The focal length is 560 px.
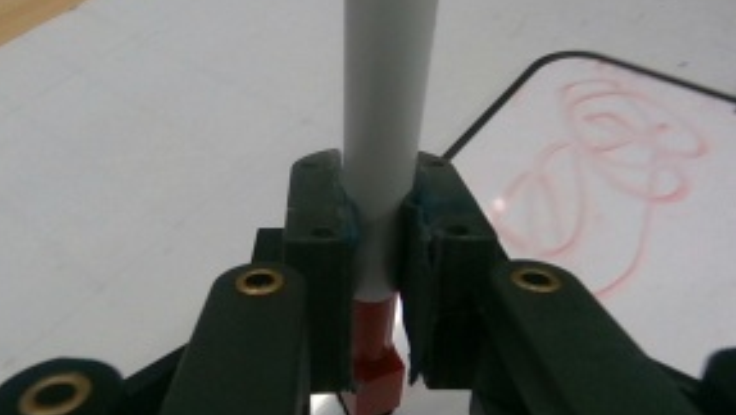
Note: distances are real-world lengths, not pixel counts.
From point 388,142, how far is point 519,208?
9.0cm

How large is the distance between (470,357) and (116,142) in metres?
0.164

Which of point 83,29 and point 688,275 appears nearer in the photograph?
point 688,275

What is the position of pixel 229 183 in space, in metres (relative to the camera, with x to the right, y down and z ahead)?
(-0.046, -0.008, 0.182)

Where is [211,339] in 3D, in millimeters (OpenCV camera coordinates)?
(-18, 15, 63)

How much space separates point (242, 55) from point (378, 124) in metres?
0.166

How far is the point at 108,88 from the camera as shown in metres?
0.221

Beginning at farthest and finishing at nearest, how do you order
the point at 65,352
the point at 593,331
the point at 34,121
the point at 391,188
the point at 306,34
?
1. the point at 306,34
2. the point at 34,121
3. the point at 65,352
4. the point at 391,188
5. the point at 593,331

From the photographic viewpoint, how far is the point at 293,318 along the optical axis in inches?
2.63

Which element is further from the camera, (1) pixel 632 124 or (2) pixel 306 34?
(2) pixel 306 34

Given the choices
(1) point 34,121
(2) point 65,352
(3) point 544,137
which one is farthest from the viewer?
(1) point 34,121

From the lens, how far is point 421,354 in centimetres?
8.5

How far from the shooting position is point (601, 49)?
0.221m

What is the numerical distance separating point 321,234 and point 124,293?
0.325 feet

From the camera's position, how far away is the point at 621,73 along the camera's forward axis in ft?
0.670

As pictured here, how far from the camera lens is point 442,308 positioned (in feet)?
0.265

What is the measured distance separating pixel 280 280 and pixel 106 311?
100 mm

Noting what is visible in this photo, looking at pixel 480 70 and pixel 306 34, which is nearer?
pixel 480 70

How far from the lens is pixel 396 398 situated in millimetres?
122

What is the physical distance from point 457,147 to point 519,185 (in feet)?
0.080

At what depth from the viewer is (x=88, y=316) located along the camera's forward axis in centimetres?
15.0

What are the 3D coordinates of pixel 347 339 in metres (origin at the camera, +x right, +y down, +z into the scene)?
(-0.003, 0.020, 0.083)

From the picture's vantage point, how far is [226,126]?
0.202 m
